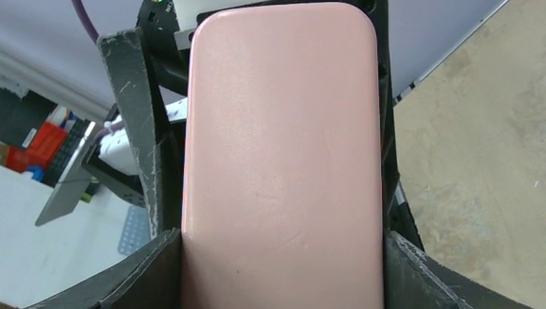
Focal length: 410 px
By my estimate, the point at (90, 248) is 2595 millimeters from the camera.
The depth at the point at (170, 26) is 278 millimeters.
The point at (130, 259) appears at a camera distance of 111 millimeters.
The point at (344, 61) sits 130 millimeters from the camera.
The image puts the point at (235, 204) at a depth of 122 millimeters.
In this image, the depth of the point at (395, 263) is roughly 122 millimeters.
A string stretched from the point at (130, 259) to the point at (170, 26) would measure 204 millimeters.
